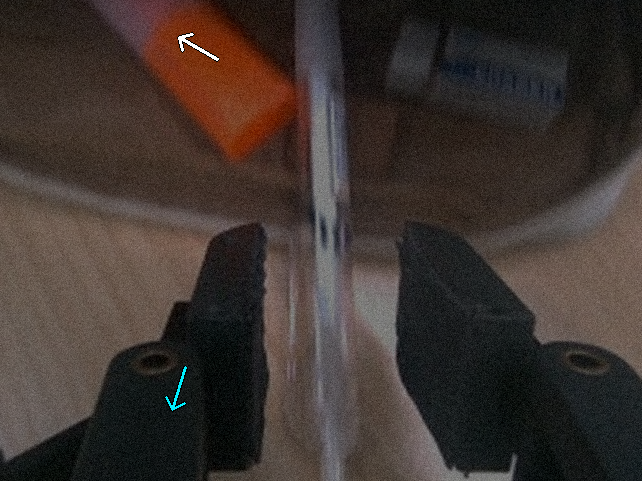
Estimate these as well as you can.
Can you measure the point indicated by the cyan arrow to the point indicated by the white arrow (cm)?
about 10.6 cm
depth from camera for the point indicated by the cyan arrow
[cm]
about 6.0 cm
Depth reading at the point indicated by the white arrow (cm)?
about 13.7 cm
